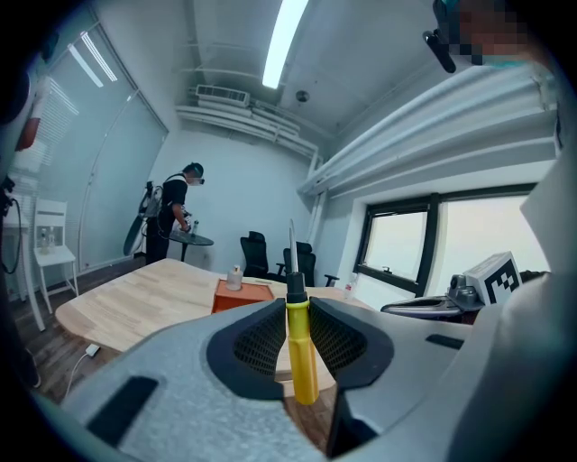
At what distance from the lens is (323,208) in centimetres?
237.0

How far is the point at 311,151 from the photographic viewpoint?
2.31 meters

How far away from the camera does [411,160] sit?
96.5 cm

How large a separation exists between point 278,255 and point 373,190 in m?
1.87

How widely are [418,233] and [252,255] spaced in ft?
6.85

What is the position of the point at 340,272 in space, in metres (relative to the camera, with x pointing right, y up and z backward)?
(0.624, -0.534, -1.674)

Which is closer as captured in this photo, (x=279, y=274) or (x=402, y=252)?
(x=402, y=252)

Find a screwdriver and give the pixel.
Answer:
[300,353]

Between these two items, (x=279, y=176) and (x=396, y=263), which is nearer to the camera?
(x=396, y=263)

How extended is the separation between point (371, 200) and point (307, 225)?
4.319 feet

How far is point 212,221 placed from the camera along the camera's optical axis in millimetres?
2144

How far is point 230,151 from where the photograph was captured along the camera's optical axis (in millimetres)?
2193

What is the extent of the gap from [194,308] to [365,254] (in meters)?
1.85

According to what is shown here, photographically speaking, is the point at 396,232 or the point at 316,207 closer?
the point at 396,232

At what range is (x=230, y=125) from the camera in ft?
6.24

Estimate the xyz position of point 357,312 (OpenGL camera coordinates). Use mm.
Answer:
(41, -51, -74)

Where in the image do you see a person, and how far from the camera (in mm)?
[176,217], 1128 mm

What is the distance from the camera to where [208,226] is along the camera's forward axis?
212.6cm

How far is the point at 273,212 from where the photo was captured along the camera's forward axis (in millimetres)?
2470
